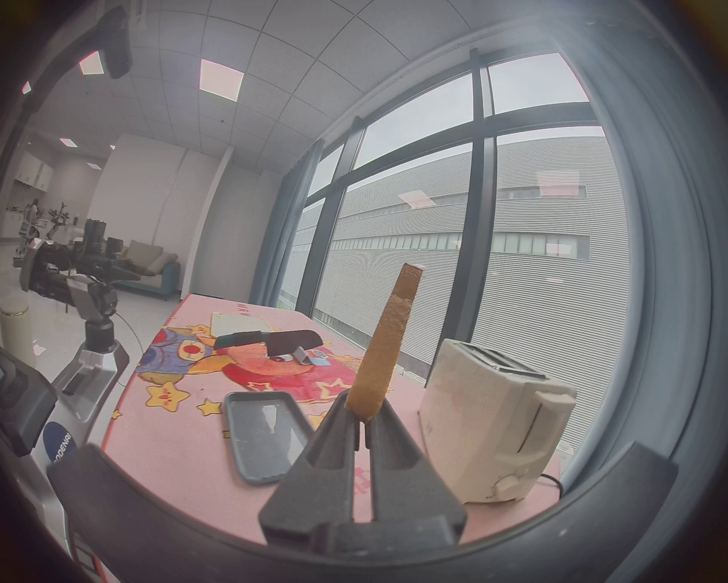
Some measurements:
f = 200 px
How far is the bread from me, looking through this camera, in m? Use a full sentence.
The bread is at a depth of 0.075 metres.

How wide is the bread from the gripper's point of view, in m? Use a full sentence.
Edge to edge, the bread spans 0.012 metres.

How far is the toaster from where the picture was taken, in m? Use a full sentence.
Along the camera's viewing axis, the toaster is 0.149 metres out.

